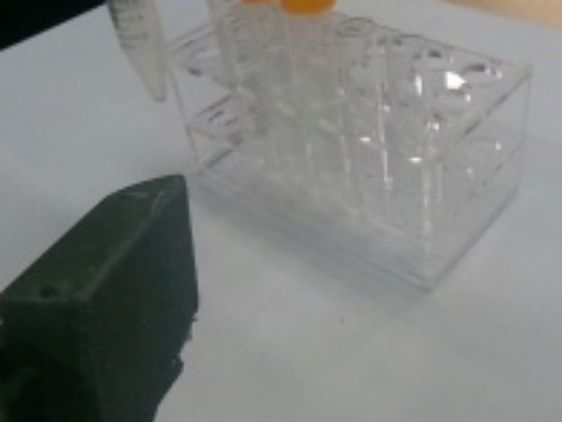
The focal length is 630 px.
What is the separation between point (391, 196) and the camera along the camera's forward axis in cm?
25.8

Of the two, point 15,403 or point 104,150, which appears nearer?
point 15,403

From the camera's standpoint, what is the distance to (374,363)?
0.24 m

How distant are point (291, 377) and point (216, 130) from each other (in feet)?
0.45

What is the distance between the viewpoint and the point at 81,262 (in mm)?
78

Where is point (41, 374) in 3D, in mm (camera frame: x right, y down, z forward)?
(-26, 18, 74)

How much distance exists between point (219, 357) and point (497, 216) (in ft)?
0.48

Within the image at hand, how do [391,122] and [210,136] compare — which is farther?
[210,136]

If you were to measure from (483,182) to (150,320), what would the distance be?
20.9 cm

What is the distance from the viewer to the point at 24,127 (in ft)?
1.37

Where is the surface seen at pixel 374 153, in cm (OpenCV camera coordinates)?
(3.8, -2.3, 24.8)

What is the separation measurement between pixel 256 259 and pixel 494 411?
0.13m

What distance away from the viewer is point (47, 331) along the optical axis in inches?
2.83

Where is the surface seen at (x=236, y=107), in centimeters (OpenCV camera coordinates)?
(-2.0, -4.9, 30.2)

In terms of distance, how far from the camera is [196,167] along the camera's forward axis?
359 millimetres

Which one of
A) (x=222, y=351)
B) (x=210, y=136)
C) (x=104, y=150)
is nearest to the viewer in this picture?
(x=222, y=351)

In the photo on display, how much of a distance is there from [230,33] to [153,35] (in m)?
0.05

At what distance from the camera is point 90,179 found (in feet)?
1.20

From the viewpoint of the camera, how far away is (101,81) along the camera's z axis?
0.45 metres

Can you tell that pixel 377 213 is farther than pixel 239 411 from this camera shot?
Yes

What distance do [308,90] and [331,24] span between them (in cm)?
3.7

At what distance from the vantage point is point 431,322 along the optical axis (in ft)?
0.83

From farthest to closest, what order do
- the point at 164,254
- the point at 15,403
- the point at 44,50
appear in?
1. the point at 44,50
2. the point at 164,254
3. the point at 15,403
